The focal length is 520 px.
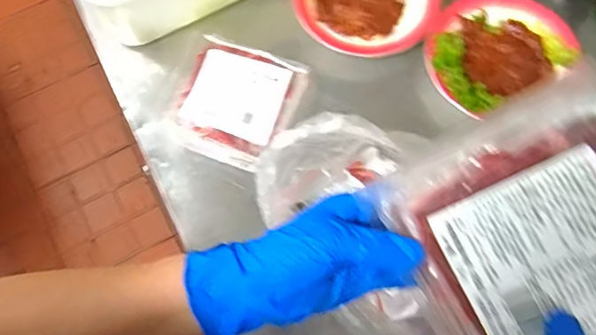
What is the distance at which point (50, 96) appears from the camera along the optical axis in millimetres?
1392

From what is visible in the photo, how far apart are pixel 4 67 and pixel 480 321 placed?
1477mm

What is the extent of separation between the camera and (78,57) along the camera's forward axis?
1425 millimetres

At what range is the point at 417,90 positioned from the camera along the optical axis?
608 millimetres

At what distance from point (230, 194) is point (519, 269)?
334mm

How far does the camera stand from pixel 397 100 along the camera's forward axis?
0.615 m

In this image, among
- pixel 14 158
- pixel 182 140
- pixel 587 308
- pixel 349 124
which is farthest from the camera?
pixel 14 158

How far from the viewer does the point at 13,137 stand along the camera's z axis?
1.349 m

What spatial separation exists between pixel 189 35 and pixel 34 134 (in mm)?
938

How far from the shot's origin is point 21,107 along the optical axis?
137.5cm

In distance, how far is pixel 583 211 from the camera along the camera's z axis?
29.6 centimetres

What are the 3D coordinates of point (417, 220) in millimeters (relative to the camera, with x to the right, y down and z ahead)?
(75, 34, 326)

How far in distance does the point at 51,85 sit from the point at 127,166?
12.86 inches

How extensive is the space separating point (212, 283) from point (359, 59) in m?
0.396

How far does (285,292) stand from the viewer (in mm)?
310

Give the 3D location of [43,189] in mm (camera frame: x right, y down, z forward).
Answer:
(-658, 58, 1314)

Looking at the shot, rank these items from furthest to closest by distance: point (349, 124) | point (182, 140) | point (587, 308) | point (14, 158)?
point (14, 158)
point (182, 140)
point (349, 124)
point (587, 308)

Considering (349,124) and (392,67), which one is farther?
(392,67)

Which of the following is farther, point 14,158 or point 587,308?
point 14,158

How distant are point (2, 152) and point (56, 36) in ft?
1.188

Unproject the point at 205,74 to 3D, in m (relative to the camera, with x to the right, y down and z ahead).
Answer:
(-0.106, -0.107, 0.594)

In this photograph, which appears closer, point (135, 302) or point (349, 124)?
point (135, 302)

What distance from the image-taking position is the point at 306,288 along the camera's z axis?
31.7 centimetres
